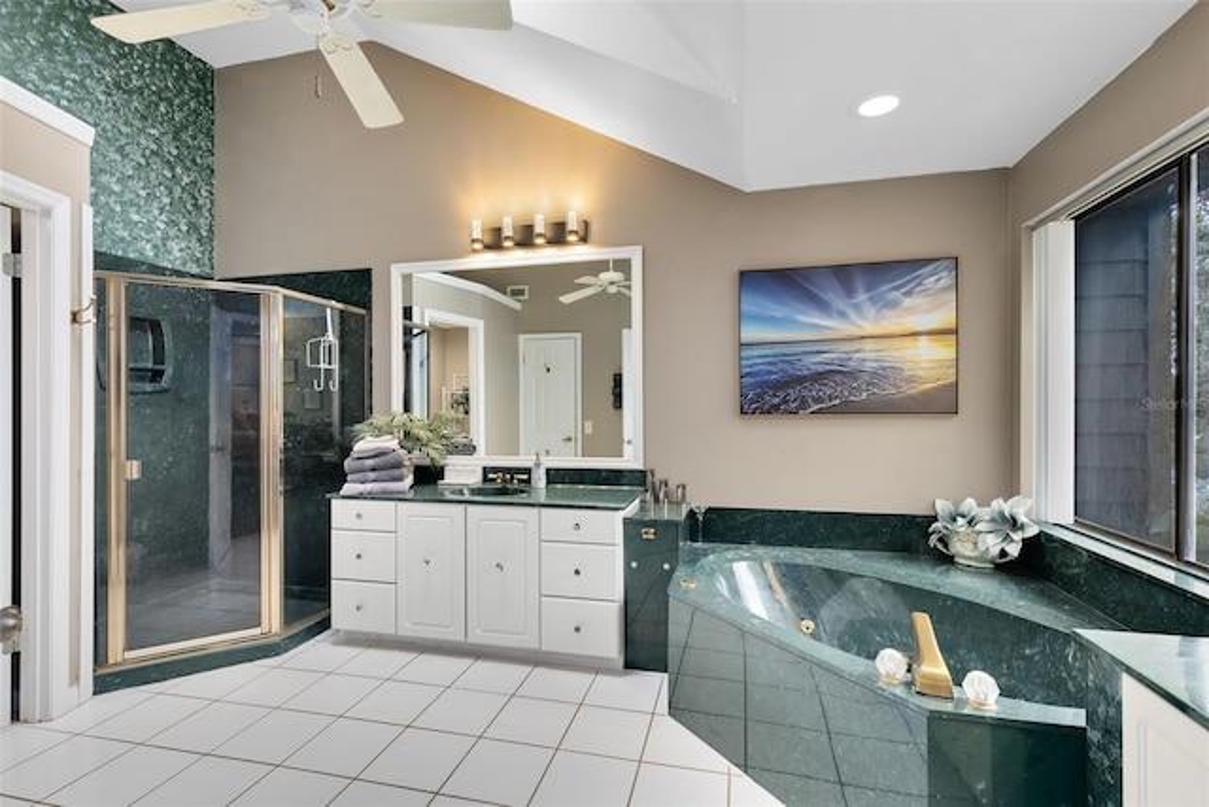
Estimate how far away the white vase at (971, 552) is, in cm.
246.5
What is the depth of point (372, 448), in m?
2.986
